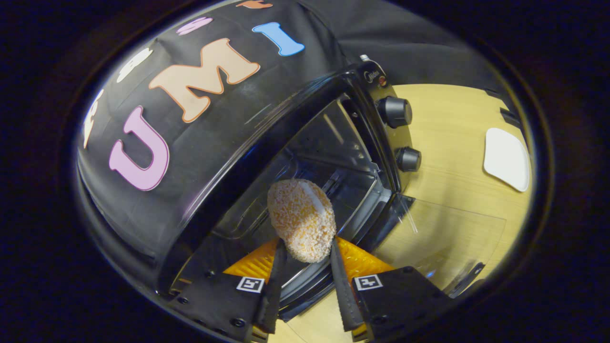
Estimate how far from the lens the black toaster oven at pixel <267, 143> is. Give it in m. Just the number. 0.075
Do you think pixel <279, 88> or pixel <439, 187> is closer to the camera? pixel <439, 187>
At what distance from the camera does pixel <248, 263> appear? Give it in m. Just the number. 0.086
Which is nearest the camera out of pixel <304, 116> and pixel <396, 136>? pixel <304, 116>
Between pixel <348, 284> and pixel <256, 87>, which is further from where the shot was taken? pixel <256, 87>
What is the direct line distance between the black toaster oven at pixel <267, 143> and pixel <304, 116>? Give it in m. Just the number. 0.029
